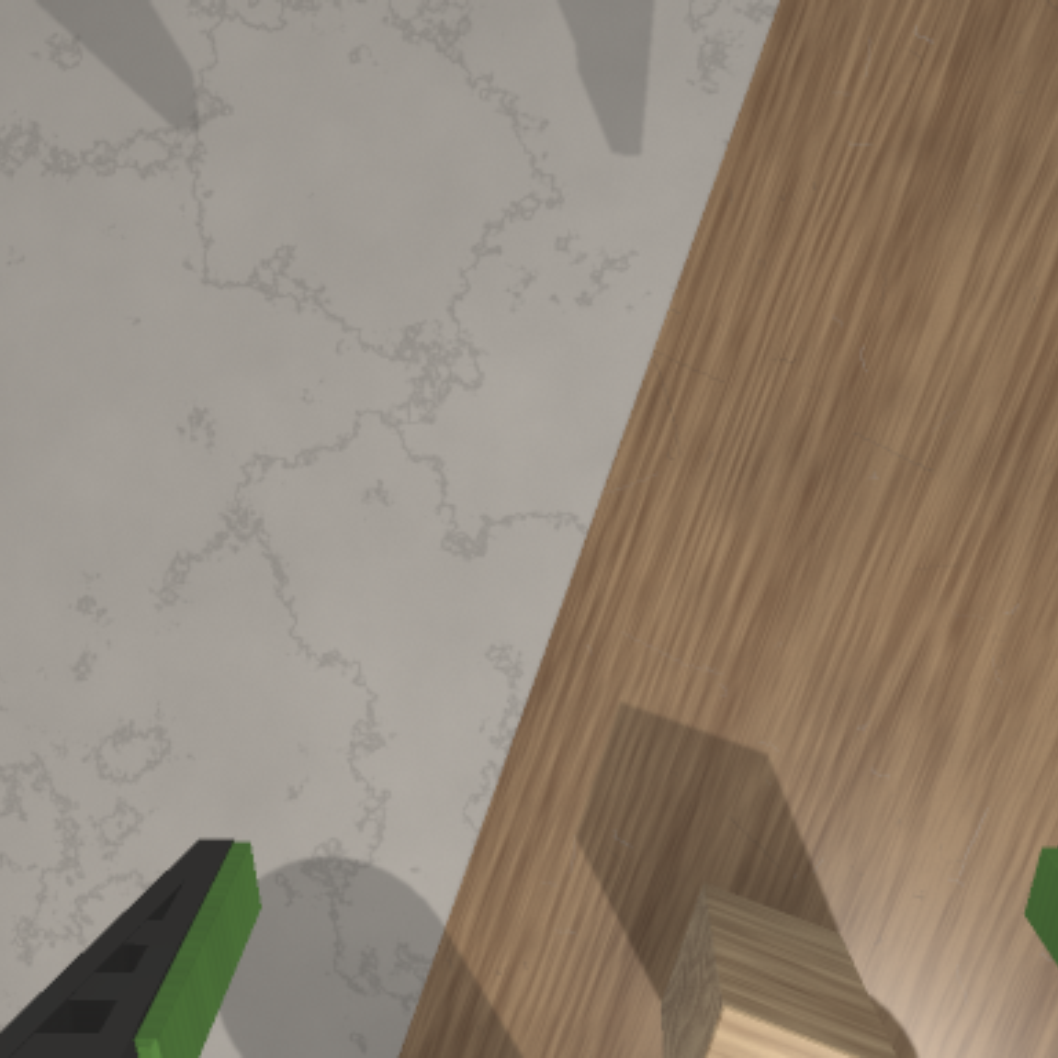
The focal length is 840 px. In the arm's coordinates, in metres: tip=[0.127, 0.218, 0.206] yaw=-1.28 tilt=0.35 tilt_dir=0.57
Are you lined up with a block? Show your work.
Block: pixel (764, 987)
Going straight down, the gripper lands at: (641, 659)
Gap right in the picture ≈ 0.028 m
Gap up in the picture ≈ -0.067 m
Picture right, in the arm's axes = (cos(yaw), sin(yaw)) = (cos(-1.28), sin(-1.28)) = (0.287, -0.958)
Picture up, in the arm's axes = (-sin(yaw), cos(yaw)) = (0.958, 0.287)
Move = gap right · picture right + gap up · picture up = 0.028 · (0.287, -0.958) + (-0.067) · (0.958, 0.287) = (-0.056, -0.046) m
New position = tip + move = (0.127, 0.218) + (-0.056, -0.046) = (0.071, 0.172) m
Distance to move = √((-0.056)² + (-0.046)²) = 0.072 m
Lined up (within 0.02 m)? 0.072 ≥ 0.02, so no
